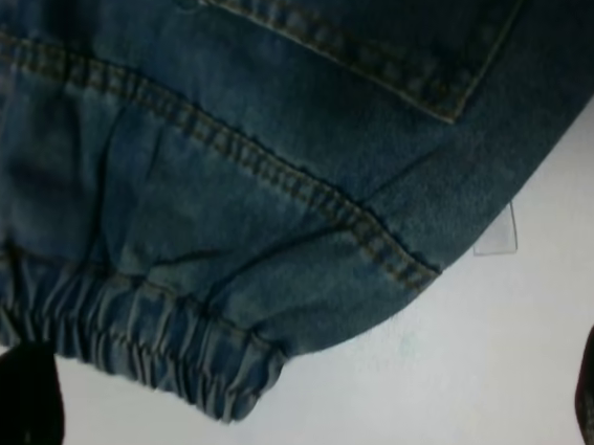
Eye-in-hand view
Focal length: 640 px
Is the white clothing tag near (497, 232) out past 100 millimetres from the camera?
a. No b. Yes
b
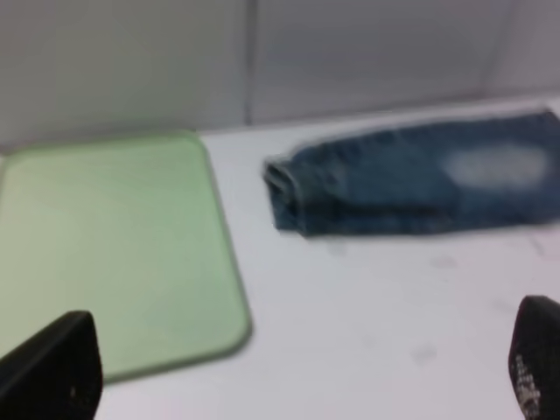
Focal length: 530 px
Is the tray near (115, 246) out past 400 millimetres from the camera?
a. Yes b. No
a
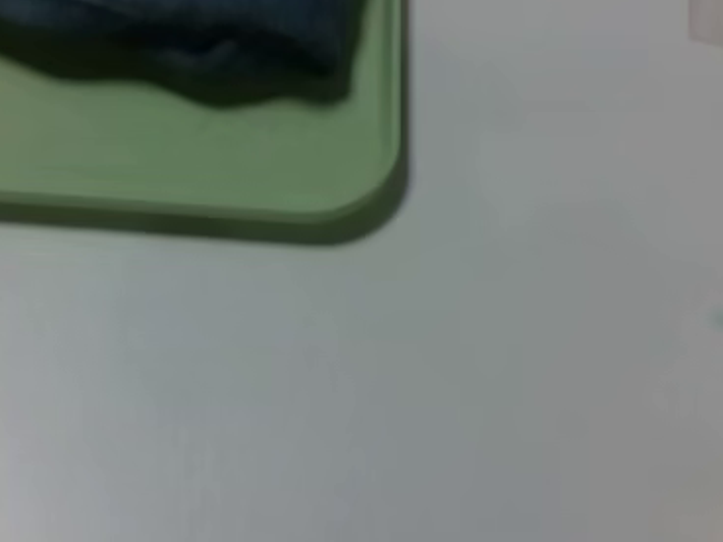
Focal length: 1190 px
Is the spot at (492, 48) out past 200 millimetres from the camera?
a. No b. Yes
b
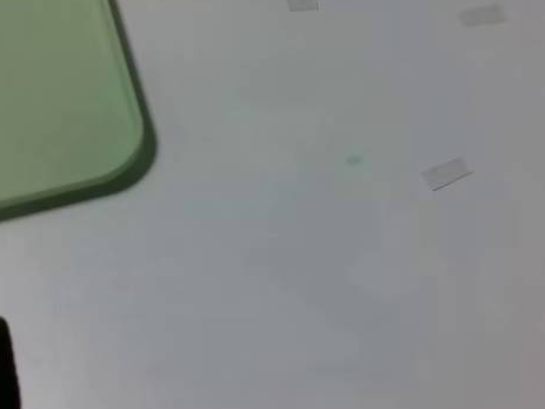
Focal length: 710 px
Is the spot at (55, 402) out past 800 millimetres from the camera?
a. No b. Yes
a
